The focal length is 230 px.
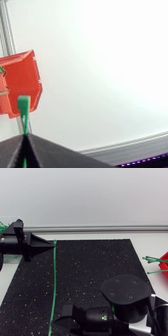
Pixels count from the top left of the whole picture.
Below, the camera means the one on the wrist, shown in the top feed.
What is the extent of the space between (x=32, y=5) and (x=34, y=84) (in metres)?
0.323

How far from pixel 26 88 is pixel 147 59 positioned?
474mm

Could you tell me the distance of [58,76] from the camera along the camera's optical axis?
879 mm

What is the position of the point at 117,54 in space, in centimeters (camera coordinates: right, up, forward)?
(13.0, 10.9, 88.4)

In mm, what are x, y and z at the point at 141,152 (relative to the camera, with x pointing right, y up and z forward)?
(238, -264, 877)

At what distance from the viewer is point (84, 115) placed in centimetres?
89.7

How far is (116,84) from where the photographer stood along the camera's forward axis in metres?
0.892

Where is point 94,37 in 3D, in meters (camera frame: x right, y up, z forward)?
(0.044, 0.175, 0.874)

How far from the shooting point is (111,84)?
35.09 inches

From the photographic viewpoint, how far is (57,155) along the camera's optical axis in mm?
71

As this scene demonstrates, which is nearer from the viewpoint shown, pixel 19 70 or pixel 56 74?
pixel 19 70

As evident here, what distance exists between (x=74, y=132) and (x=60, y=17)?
0.446 metres

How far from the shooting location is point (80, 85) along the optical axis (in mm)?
887

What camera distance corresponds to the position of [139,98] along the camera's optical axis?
2.957 ft

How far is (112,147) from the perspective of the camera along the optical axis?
0.880 m

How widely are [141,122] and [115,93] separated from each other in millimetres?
163

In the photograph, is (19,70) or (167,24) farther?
(167,24)

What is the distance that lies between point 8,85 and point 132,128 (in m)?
0.508

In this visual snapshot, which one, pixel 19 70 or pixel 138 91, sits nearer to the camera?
pixel 19 70

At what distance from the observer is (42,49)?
2.849 feet

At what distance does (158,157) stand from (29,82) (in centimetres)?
253.3
